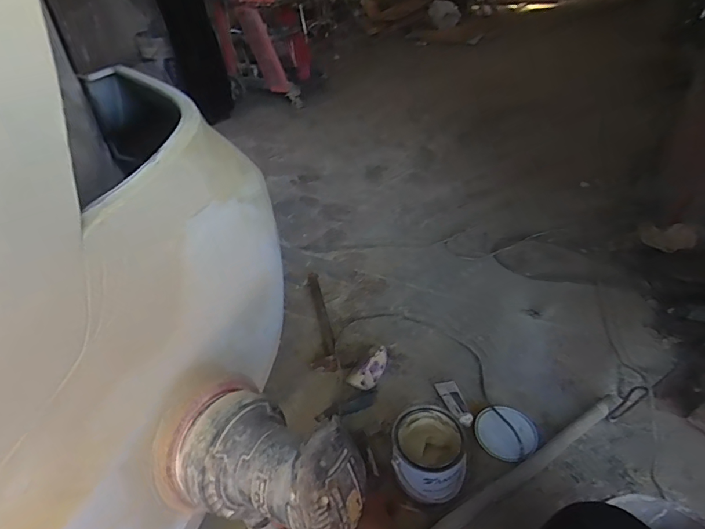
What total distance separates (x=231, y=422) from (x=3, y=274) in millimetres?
219

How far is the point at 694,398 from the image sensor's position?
3.470 ft

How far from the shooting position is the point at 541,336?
126.2 centimetres

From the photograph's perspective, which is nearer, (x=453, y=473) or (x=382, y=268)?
(x=453, y=473)

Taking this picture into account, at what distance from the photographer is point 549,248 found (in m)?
1.572

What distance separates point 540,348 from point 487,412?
263mm

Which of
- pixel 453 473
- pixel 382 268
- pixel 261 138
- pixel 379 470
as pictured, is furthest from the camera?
pixel 261 138

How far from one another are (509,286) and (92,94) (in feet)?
4.224

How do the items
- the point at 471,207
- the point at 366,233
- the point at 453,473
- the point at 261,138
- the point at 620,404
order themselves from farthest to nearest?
the point at 261,138 → the point at 471,207 → the point at 366,233 → the point at 620,404 → the point at 453,473

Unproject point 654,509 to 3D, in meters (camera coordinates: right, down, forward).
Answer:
(0.472, 0.383, 0.707)

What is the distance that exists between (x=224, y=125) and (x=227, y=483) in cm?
250.9

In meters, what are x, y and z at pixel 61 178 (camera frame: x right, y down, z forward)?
(-0.207, -0.061, 0.321)

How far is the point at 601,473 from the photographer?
3.229 feet

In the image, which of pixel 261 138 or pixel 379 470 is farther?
pixel 261 138

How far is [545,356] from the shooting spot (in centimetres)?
120.1

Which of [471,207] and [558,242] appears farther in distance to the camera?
[471,207]

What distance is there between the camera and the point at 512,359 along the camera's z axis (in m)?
1.212

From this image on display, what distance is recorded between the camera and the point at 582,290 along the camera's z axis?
1394 millimetres

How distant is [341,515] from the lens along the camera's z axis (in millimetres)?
366

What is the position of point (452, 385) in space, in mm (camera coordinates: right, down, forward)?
(256, 309, 1157)

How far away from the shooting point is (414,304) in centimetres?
141.6

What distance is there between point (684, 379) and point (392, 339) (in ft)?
2.366

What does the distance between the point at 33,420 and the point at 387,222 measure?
1.509 m
